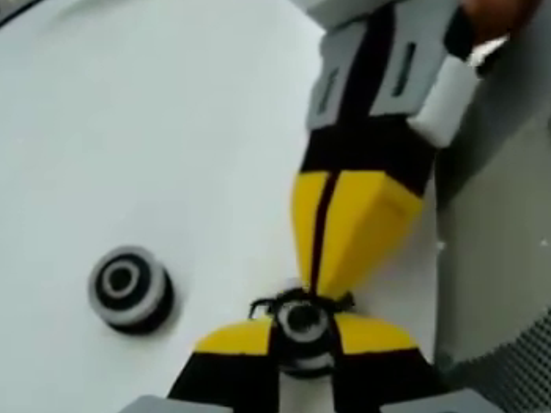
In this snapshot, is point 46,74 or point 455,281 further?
point 46,74

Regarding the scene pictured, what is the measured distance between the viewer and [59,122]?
0.272 meters

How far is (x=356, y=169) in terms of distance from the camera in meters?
0.116

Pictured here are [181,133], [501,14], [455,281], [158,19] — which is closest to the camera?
[501,14]

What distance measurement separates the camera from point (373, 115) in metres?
0.115

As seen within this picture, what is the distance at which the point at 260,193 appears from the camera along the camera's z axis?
0.646 ft

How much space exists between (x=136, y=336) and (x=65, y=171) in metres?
0.153

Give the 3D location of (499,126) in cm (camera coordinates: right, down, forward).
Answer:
(14.4, -4.7, 17.6)

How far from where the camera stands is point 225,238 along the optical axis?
0.180 metres

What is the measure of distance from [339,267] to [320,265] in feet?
0.046

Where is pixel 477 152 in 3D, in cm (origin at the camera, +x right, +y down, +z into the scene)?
(13.7, -3.4, 19.5)

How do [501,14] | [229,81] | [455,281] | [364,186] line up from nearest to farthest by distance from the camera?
[364,186] → [501,14] → [455,281] → [229,81]

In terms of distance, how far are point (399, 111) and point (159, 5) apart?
1.725 feet

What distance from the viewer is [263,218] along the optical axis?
18.6 centimetres

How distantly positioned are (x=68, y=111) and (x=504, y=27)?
373 mm

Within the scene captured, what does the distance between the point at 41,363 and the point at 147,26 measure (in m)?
0.440

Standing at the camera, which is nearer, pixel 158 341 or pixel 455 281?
pixel 158 341

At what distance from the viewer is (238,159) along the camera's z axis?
0.710ft

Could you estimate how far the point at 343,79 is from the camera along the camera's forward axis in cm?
14.1

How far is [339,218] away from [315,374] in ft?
0.219

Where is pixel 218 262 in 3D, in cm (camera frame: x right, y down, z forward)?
(-3.0, 2.9, 17.1)

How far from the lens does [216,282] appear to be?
16.4cm

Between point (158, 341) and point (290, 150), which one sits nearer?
point (158, 341)
